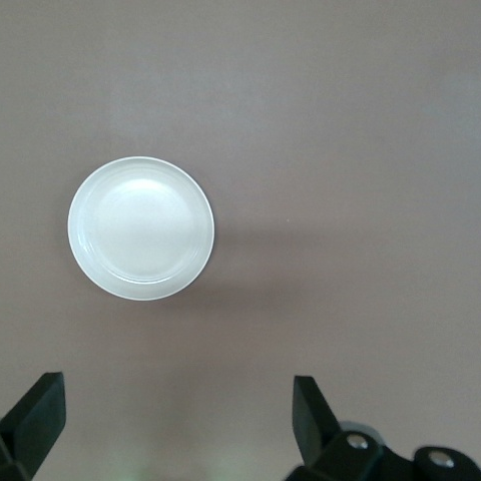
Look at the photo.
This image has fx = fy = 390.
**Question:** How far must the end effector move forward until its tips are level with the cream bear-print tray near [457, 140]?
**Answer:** I'd need a view that shows the cream bear-print tray, and this one doesn't.

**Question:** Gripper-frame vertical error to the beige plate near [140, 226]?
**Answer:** That's 3.6 centimetres up, gripper frame.

